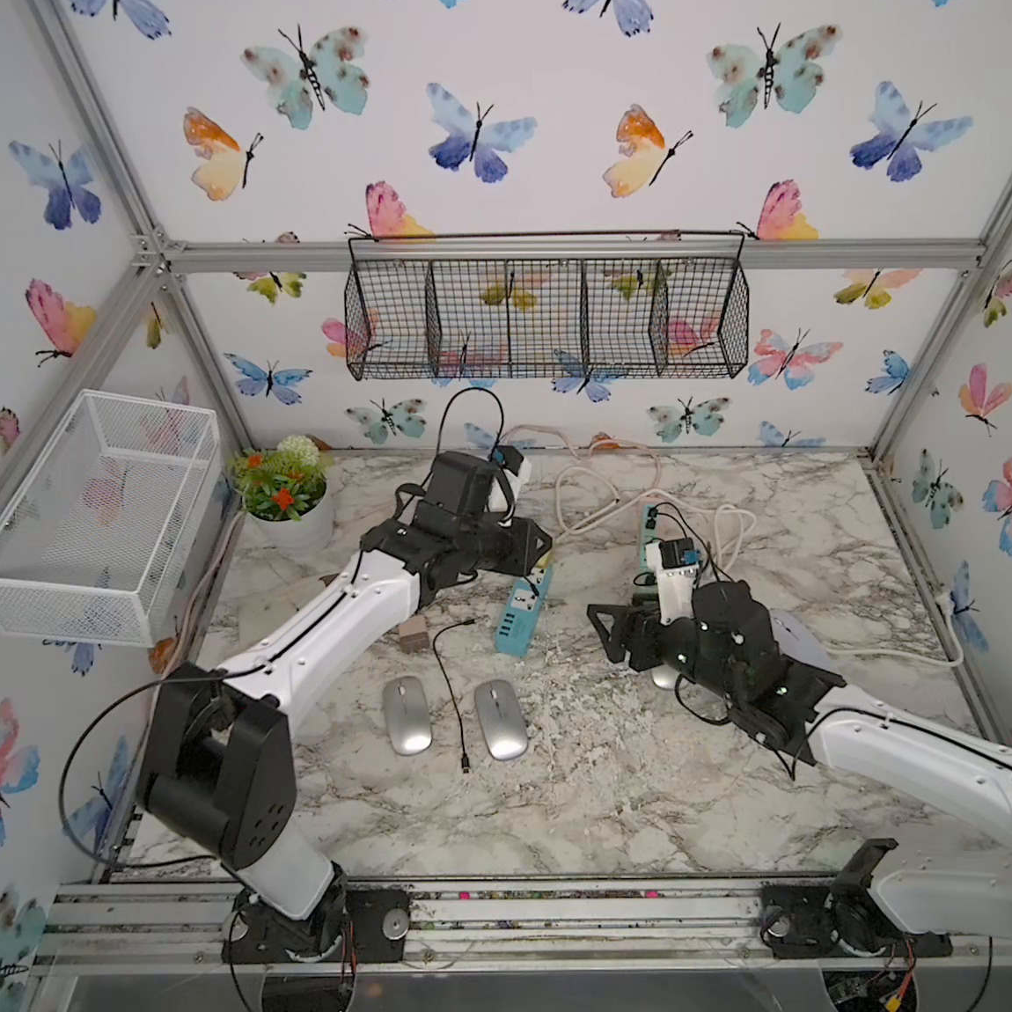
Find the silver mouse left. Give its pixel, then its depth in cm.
(406, 700), 90.9 cm
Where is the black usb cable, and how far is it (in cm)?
(466, 765), 87.2 cm
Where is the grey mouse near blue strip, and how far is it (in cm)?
(502, 722), 88.9 cm
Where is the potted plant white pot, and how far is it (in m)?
(315, 525), 0.996 m
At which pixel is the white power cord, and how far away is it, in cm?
(559, 473), 120.2 cm
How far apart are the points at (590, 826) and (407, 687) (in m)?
0.304
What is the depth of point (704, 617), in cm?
62.3
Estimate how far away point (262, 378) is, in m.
1.150
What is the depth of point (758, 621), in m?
0.607
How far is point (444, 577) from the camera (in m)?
0.632
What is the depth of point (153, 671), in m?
0.982
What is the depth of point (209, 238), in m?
0.958
